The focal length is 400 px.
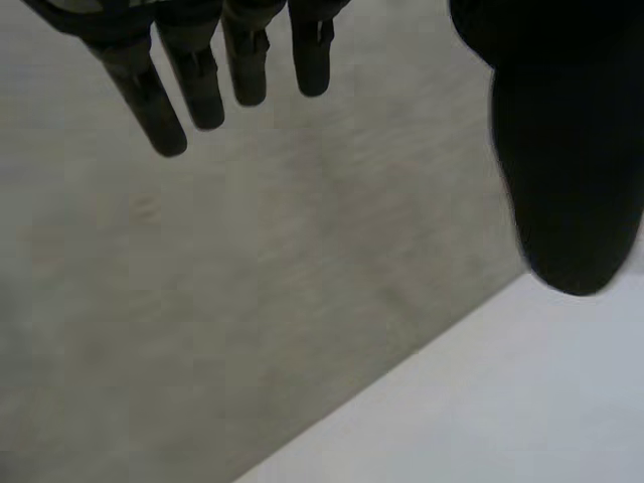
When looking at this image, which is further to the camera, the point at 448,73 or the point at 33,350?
the point at 448,73

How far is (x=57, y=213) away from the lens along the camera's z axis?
52.4 cm

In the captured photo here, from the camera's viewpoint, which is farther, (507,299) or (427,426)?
(507,299)

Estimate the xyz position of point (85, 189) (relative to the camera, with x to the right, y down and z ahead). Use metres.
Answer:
(-0.325, -0.075, 0.535)

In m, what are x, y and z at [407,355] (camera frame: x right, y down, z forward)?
(0.144, 0.190, 0.677)

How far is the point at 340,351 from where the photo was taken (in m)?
0.642

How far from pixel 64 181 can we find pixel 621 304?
75.6 centimetres

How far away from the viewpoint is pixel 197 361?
571mm

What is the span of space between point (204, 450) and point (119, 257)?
0.303m

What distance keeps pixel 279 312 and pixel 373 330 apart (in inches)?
6.51

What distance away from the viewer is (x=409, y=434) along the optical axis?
0.478 m

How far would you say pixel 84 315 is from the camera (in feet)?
1.733

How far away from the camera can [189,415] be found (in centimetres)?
56.5

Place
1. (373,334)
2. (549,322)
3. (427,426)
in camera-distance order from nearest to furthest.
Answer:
(427,426)
(549,322)
(373,334)

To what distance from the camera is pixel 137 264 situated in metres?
0.552

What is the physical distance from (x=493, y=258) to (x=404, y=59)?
0.401m

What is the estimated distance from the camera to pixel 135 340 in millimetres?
547

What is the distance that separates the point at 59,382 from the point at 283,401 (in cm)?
30.6

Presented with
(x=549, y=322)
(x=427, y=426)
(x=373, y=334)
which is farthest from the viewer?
(x=373, y=334)

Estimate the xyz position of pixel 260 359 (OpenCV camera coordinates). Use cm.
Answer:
(-9.6, 17.5, 60.0)

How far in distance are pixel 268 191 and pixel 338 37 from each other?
29.5 cm

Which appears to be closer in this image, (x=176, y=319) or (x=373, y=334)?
(x=176, y=319)

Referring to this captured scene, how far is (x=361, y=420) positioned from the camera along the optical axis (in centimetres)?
55.9
